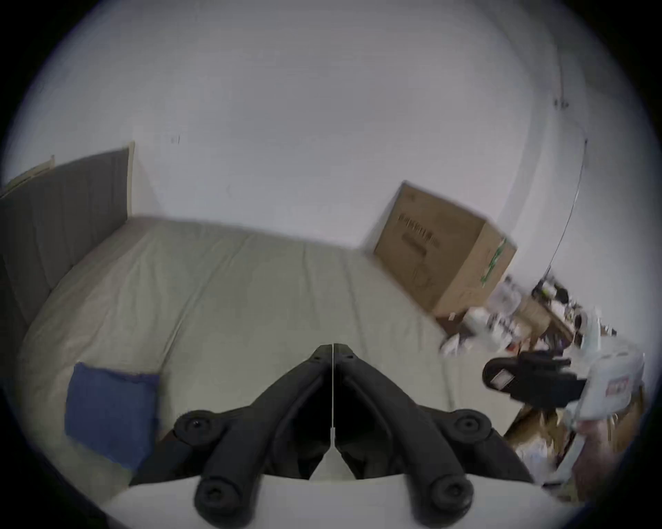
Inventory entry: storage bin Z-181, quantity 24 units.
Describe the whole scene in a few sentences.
A bed with a pale greenish-grey sheet and a grey headboard stands against a white wall, with a folded blue item lying on it. A large cardboard box sits tilted at the far right side of the bed, next to a cluttered area of assorted items. Black gripper fingers are in the foreground, and a hand at the right holds a white and black device.
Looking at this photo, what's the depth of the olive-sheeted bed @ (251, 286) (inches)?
I'd say 23.8 in.
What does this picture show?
It shows a wide-angle view past black gripper fingers of a bed with a blue item on it, a cardboard box, and clutter along the right side of a white-walled room.
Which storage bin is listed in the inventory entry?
Bin Z-181
